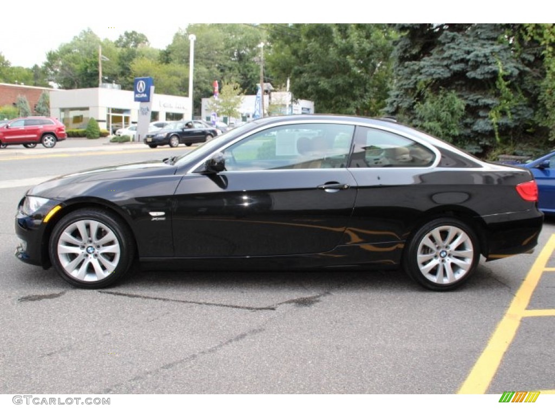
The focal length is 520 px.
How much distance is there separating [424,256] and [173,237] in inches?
89.4

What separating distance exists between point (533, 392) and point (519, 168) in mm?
2588

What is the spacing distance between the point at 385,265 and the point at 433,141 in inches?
50.0

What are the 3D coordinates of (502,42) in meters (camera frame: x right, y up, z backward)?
(5.95, 4.39, -13.80)

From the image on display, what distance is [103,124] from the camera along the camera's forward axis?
2055 inches

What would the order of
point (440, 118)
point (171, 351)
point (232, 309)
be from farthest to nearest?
1. point (440, 118)
2. point (232, 309)
3. point (171, 351)

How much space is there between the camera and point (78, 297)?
14.6 ft

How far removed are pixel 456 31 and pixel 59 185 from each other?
42.6 feet

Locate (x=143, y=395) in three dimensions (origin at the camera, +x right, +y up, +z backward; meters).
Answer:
(-0.75, -1.05, -2.93)

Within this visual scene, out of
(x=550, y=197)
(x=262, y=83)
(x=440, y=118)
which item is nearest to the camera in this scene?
(x=550, y=197)

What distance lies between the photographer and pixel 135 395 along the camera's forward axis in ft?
9.60

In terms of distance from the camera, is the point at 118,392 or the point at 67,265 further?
the point at 67,265

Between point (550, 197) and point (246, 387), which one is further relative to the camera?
point (550, 197)

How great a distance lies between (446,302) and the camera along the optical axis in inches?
181

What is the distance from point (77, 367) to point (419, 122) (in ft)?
44.4

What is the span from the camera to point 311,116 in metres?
4.99

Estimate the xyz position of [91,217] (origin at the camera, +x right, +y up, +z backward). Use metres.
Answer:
(-1.62, -0.08, -4.54)

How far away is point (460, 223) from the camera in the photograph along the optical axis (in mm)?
4777

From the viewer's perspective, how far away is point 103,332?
3.75 meters

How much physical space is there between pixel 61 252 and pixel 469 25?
13.5 meters

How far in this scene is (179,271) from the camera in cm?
488

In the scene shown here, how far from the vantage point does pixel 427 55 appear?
50.2ft

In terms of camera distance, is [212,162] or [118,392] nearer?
[118,392]
